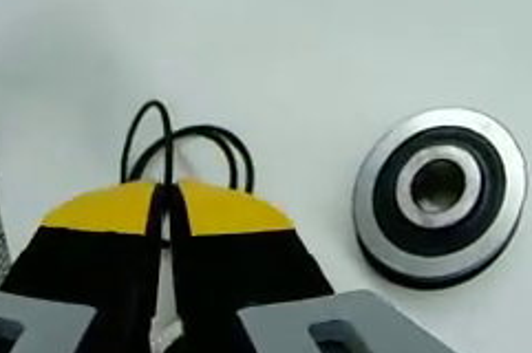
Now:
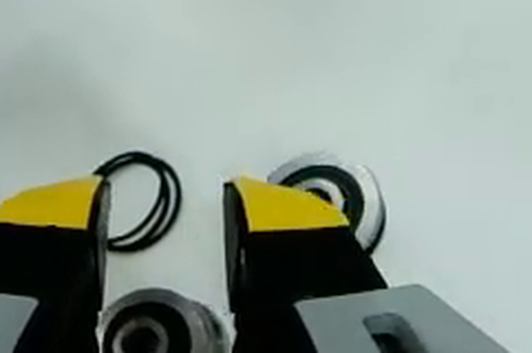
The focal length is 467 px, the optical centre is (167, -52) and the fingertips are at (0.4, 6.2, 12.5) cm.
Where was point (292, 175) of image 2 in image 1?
[406, 141]
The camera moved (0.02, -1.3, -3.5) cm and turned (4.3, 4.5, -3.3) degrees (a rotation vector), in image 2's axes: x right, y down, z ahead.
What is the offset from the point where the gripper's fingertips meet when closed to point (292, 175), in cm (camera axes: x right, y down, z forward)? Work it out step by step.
Match in image 1: (406, 141)
Lens distortion: too large to triangulate
Depth: about 13.3 cm
Right of the camera: about 4.0 cm
Down from the camera: about 7.3 cm
Offset = (right, down, depth) - fingertips = (4.0, 7.3, 13.3) - (0.4, 6.2, 12.5) = (3.6, 1.1, 0.8) cm
Between the fingers? maybe
